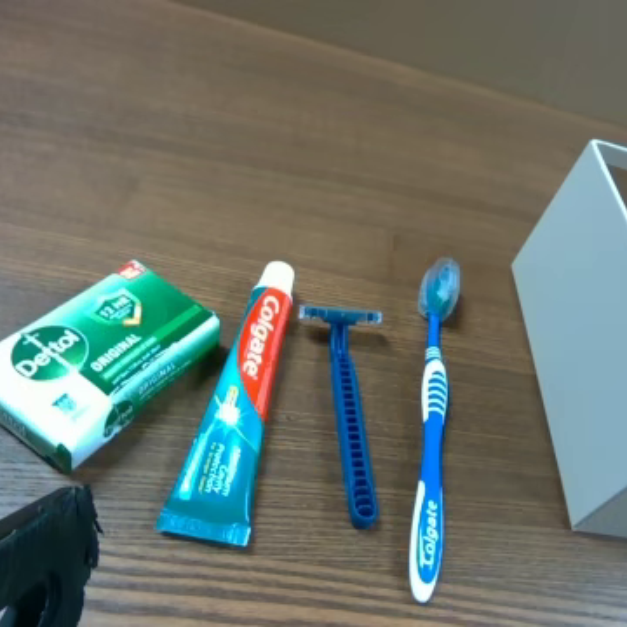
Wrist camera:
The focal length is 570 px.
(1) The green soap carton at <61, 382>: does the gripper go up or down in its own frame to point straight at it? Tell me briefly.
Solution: It's down in the gripper's frame.
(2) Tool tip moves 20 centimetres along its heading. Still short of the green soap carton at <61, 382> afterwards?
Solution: no
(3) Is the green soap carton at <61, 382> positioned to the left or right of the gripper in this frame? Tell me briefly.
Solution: Confirmed: left.
